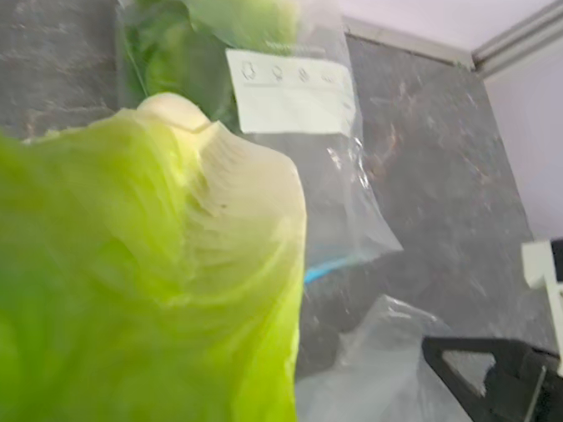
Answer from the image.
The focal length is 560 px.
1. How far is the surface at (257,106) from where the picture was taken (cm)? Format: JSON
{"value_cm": 36.7}
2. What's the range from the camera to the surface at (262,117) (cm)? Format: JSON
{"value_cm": 36.8}
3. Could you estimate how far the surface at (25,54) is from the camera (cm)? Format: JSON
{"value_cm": 37.5}
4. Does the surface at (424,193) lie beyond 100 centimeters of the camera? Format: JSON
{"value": false}
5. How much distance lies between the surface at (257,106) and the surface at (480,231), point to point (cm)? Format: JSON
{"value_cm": 41.0}
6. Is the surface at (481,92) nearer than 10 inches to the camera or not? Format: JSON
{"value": false}
